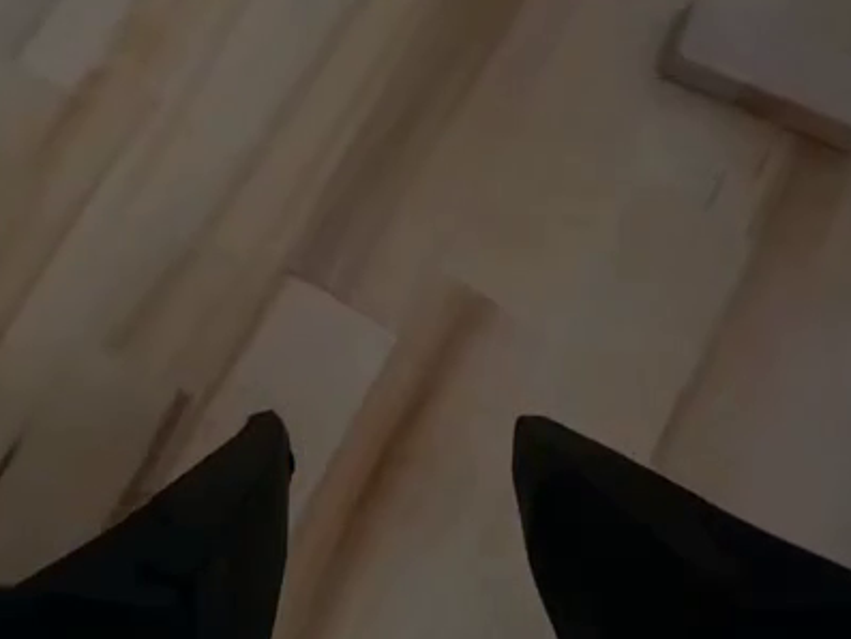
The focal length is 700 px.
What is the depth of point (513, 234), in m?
0.236
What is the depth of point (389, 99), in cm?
24.0
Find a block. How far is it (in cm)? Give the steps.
Position in the image: (804, 86)
Edges: (766, 117), (799, 35)
Size in pixels = sqrt((799 - 766)**2 + (117 - 35)**2) = 88 px
Actual size ~ 3.1 cm
Depth = focal length * actual size / size in pixels = 700 * 3.1 / 88 = 24.7 cm
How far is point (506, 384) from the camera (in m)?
0.230
